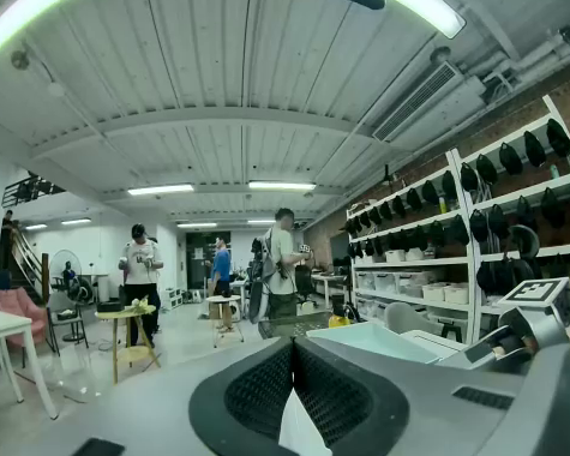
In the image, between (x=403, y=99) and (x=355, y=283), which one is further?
(x=355, y=283)

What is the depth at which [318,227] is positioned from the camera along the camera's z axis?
5.576 m

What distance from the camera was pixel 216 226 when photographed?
5.356 meters

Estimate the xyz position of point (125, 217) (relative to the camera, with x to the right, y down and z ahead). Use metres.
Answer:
(-4.393, -0.397, 4.117)

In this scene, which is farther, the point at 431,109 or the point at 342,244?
the point at 342,244

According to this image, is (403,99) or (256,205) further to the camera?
(256,205)

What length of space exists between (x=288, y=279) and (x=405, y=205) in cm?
165.7

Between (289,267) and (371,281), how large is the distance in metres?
1.640

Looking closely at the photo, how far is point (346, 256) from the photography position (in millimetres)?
4031

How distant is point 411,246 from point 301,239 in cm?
411.8

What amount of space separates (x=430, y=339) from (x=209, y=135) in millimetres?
3099

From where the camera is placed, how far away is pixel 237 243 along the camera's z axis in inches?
205.08

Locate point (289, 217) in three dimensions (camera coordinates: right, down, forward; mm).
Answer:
(50, -109, 1923)

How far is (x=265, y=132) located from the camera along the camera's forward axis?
2.559 m

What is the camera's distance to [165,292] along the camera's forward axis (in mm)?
4503

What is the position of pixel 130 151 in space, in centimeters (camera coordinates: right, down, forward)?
(-247.0, -129.3, 234.6)

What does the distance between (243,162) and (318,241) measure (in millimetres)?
3308

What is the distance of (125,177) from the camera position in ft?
9.643

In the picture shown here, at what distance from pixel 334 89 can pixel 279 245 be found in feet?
6.206

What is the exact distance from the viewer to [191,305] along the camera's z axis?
5077mm

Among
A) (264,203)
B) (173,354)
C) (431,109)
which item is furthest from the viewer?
(264,203)

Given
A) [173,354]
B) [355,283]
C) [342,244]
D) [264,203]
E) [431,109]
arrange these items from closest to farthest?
[431,109] < [173,354] < [355,283] < [342,244] < [264,203]

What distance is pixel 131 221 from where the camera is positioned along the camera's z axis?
13.990ft
